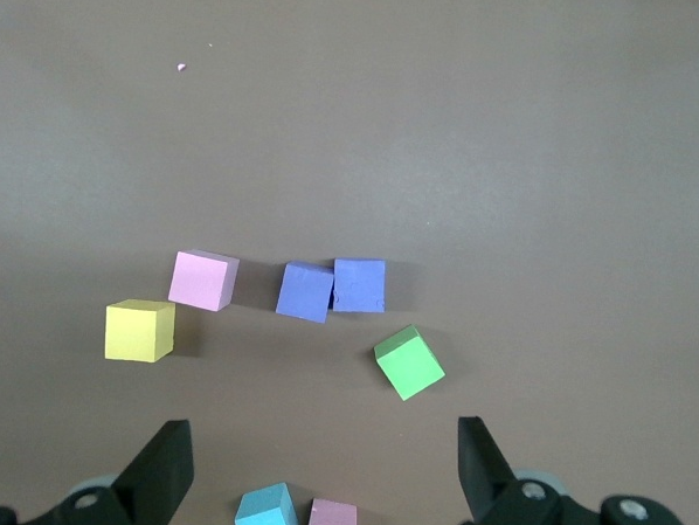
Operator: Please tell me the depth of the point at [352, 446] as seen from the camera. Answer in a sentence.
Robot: The point at [352, 446] sits 23.9 inches from the camera.
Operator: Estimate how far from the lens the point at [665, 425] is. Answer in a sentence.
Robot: The point at [665, 425] sits 23.5 inches from the camera.
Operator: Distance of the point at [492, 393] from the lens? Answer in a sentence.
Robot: From the viewpoint of this photo, the point at [492, 393] is 23.5 inches away.
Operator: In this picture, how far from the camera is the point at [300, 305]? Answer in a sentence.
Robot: Along the camera's viewing axis, the point at [300, 305] is 20.9 inches out.
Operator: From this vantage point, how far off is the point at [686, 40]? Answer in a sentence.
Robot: The estimated depth of the point at [686, 40] from the camera is 21.9 inches.
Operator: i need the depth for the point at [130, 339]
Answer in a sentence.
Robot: The point at [130, 339] lies at roughly 21.0 inches from the camera.
